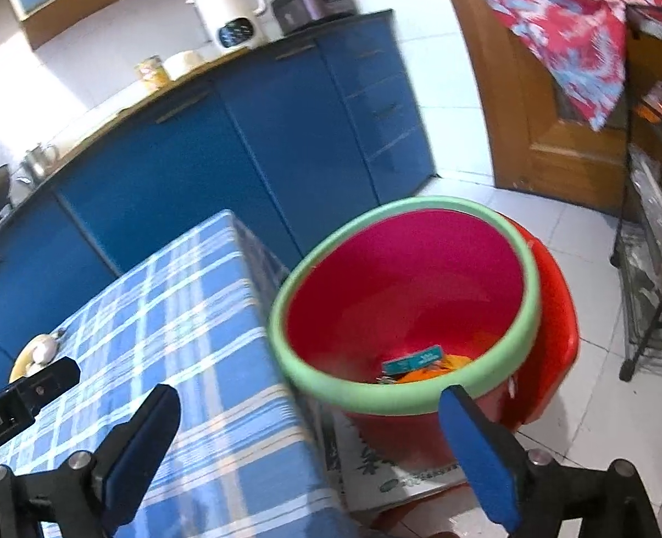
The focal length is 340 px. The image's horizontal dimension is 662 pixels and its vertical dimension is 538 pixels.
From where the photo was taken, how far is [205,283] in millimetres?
372

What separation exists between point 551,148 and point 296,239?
3.123 feet

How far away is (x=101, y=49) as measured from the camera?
33.14 inches

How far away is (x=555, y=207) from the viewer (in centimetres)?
104.5

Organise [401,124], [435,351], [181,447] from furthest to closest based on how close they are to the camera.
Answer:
[401,124]
[435,351]
[181,447]

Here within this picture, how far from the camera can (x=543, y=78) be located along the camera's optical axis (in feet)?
2.603

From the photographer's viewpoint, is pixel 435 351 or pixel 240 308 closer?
pixel 240 308

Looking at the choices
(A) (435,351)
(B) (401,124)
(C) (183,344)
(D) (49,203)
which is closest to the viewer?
(C) (183,344)

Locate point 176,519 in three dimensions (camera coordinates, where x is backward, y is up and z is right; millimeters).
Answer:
(-161, -165, -102)

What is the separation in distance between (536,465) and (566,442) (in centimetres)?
70.9

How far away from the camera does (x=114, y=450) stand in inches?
2.53

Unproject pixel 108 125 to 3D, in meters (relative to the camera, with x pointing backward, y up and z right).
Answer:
(-0.598, 0.340, -0.499)

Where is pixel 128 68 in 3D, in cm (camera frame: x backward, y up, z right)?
(-94.4, 78.3, -74.5)

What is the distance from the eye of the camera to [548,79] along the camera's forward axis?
78.0 cm

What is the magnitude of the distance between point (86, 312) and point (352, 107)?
38.93 inches

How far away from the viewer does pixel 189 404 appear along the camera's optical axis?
23.9 cm

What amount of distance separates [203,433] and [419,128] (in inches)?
54.54

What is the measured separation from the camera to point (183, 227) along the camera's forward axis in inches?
31.66

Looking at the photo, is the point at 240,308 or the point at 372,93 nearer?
the point at 240,308

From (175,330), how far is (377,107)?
42.81 inches

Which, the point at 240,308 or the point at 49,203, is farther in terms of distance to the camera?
the point at 49,203

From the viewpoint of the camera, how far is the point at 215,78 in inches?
29.08

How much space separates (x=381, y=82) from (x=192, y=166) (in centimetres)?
76.1
